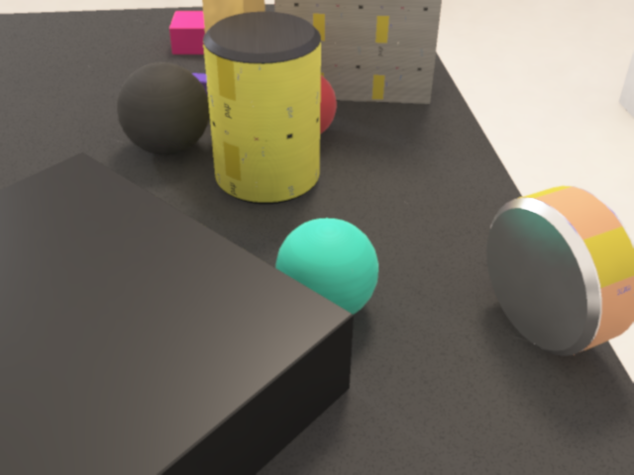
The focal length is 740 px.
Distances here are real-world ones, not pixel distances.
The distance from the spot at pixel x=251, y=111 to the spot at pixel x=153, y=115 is 3.5 inches.
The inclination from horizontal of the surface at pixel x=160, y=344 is 0°.
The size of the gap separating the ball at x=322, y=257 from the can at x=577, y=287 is 2.4 inches.
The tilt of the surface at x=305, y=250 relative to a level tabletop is 36°.
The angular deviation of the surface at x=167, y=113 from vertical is 23°.
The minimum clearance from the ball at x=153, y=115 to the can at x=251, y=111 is 0.6 inches.
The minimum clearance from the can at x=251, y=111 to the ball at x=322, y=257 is 2.9 inches.
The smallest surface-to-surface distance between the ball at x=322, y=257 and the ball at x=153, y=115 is 5.8 inches.
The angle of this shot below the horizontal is 38°.
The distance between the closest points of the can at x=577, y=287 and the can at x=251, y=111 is 5.5 inches.
